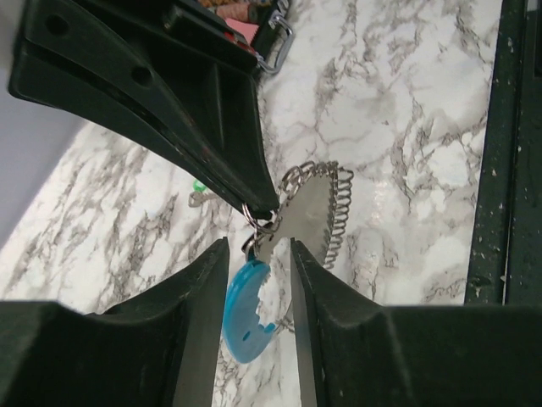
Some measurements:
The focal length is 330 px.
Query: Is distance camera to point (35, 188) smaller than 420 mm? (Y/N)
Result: N
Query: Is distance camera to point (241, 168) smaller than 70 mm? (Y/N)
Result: N
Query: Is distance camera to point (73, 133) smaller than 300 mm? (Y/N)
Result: N
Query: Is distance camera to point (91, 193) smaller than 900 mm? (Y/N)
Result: Y
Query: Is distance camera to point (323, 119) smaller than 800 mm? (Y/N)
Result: Y
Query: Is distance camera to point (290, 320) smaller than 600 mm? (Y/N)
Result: Y
